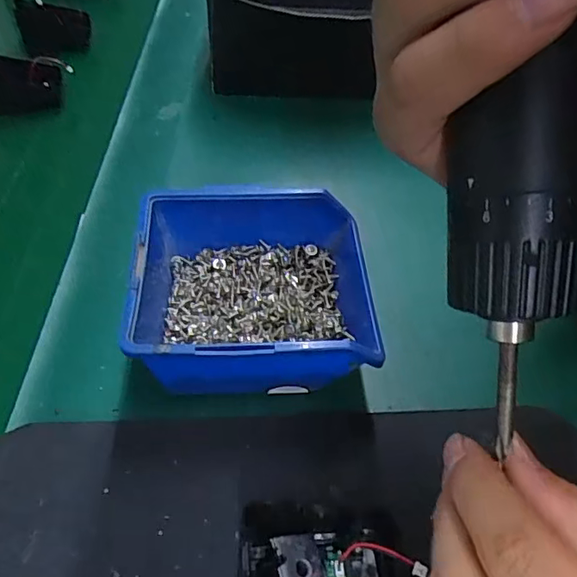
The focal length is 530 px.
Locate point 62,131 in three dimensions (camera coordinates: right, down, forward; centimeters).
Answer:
(-20.5, -14.3, 48.8)

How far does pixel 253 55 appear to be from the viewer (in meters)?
0.454

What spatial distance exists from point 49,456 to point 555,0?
0.262m

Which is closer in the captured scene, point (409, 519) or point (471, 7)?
point (471, 7)

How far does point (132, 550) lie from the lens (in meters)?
0.228

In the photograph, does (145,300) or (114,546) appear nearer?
(114,546)

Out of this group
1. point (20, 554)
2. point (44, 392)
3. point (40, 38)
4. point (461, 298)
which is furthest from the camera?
point (40, 38)

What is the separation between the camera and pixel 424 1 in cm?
12.0

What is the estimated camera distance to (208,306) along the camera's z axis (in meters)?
0.298

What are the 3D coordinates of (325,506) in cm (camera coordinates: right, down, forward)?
(1.7, 10.1, 24.2)

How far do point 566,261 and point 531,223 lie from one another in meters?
0.013

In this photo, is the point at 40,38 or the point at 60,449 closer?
the point at 60,449

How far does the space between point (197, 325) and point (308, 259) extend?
0.256 ft

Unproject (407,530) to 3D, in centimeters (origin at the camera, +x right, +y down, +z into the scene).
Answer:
(5.3, 10.7, 23.3)

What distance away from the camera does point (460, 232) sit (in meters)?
0.136

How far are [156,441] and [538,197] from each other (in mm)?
209

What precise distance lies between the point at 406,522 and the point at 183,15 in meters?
0.532

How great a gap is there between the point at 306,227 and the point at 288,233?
0.038 feet

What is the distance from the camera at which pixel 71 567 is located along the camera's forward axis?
0.728 ft

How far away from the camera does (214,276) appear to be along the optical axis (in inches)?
12.19

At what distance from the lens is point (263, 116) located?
462 millimetres

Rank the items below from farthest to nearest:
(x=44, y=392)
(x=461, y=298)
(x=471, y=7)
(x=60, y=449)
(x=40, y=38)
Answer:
1. (x=40, y=38)
2. (x=44, y=392)
3. (x=60, y=449)
4. (x=461, y=298)
5. (x=471, y=7)

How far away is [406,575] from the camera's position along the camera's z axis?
0.215 meters
